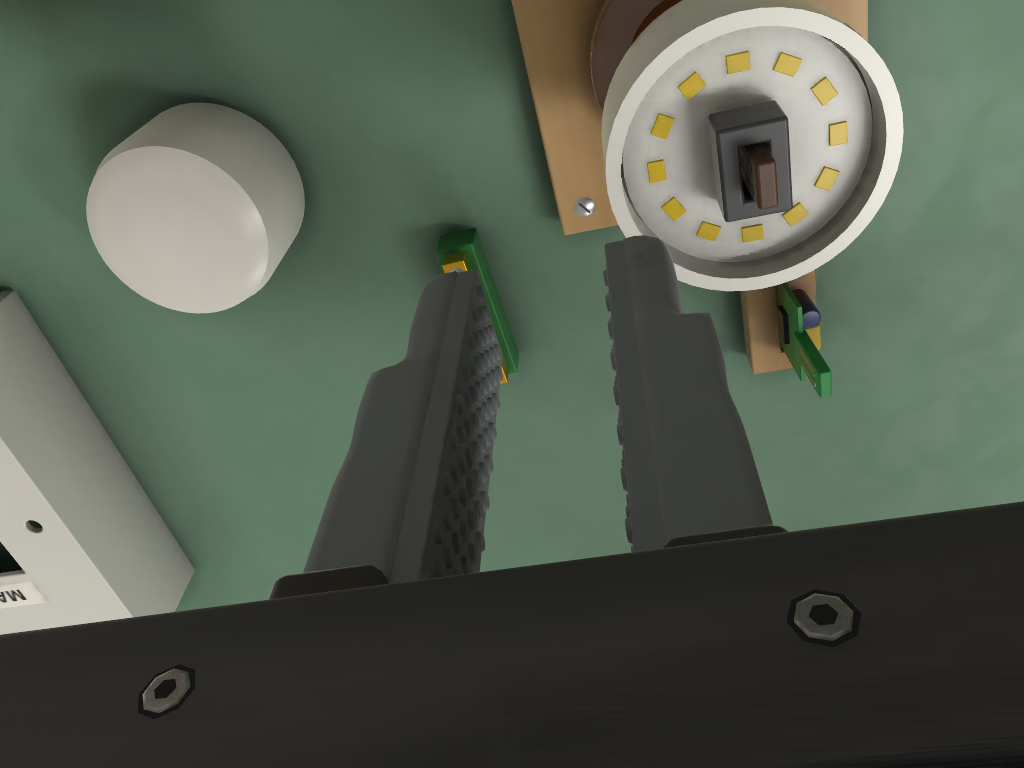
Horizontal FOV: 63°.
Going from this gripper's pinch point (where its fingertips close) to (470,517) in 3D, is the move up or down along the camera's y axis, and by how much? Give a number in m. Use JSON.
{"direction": "down", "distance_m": 0.033}

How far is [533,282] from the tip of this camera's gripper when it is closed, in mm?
158

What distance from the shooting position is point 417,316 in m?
0.138

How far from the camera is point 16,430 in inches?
12.25

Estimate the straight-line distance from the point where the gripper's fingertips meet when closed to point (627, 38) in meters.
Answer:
0.120

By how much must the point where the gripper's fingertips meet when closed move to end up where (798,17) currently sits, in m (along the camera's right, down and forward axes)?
(0.047, -0.054, 0.004)

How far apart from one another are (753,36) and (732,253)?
0.155 ft

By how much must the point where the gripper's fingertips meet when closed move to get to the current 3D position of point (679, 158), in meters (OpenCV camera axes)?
(0.029, -0.034, 0.027)

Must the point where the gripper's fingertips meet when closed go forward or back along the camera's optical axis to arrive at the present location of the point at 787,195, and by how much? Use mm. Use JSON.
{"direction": "forward", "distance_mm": 18}

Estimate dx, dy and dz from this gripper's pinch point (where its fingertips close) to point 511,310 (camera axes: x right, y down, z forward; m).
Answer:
(-0.007, -0.013, 0.164)

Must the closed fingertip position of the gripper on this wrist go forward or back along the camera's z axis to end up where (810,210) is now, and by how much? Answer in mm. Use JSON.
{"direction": "forward", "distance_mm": 33}

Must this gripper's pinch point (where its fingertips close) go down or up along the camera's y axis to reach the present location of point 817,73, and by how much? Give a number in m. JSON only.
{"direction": "up", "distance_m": 0.048}

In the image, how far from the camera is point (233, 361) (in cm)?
33.6

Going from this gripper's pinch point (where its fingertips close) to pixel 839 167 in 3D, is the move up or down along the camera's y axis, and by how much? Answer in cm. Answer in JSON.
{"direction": "up", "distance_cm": 3.2}

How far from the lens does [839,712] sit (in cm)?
5.2

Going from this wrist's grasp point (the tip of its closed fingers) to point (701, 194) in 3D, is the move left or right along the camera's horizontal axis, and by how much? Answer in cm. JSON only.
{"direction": "right", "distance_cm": 3.5}

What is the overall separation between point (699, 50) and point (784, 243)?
1.90 inches

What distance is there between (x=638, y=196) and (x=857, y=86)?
49 mm

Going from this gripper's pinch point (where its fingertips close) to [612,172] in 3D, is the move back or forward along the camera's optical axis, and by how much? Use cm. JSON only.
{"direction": "forward", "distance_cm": 2.3}

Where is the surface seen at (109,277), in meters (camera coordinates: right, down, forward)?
(-0.154, -0.041, 0.317)
